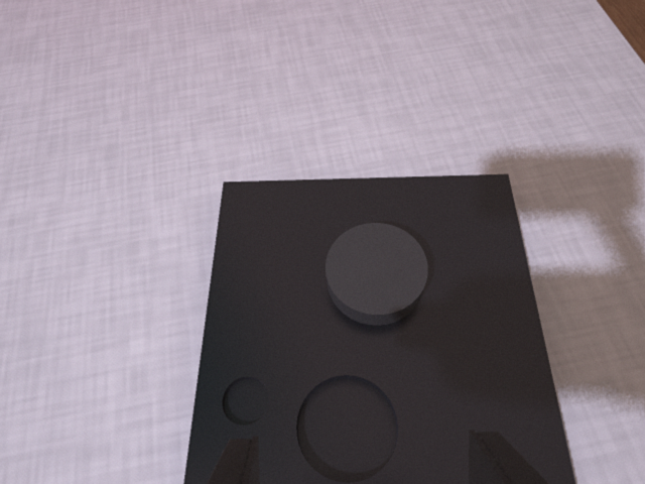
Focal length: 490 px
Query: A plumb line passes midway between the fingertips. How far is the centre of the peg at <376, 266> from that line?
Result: 9.9 centimetres
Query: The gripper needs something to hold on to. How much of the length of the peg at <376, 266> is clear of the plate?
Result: 1.5 centimetres
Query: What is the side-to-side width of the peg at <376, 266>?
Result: 5.0 centimetres
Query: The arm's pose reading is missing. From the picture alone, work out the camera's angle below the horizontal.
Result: 61°
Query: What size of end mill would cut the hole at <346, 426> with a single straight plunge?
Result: 4.6 centimetres
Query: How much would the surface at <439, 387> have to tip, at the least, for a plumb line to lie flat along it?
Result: 90°
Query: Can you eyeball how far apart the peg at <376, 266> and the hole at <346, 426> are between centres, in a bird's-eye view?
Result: 7.4 centimetres
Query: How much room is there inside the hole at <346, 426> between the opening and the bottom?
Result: 0.8 centimetres
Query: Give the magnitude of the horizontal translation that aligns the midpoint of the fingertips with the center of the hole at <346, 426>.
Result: 2.7 centimetres
